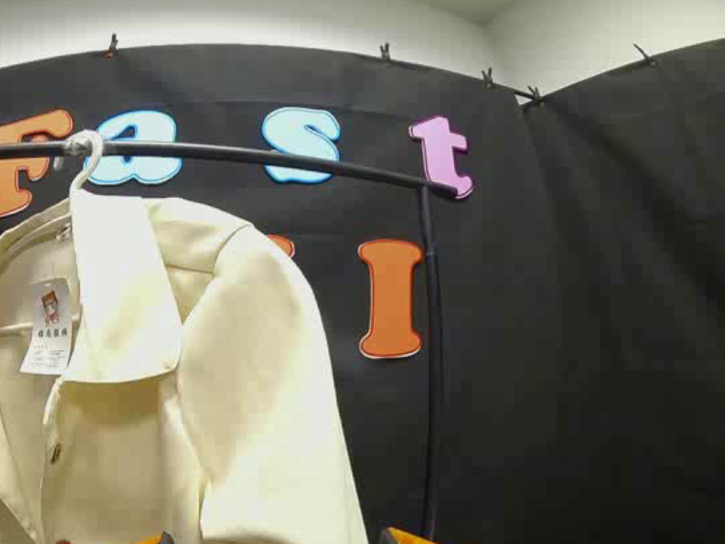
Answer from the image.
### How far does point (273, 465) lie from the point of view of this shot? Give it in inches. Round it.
~8 inches

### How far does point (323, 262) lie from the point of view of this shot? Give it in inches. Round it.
~37 inches

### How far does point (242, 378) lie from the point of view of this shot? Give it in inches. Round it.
~10 inches

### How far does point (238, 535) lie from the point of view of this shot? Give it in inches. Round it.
~8 inches

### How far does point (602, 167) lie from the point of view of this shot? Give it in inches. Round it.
~43 inches

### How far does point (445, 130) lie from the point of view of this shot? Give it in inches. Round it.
~47 inches

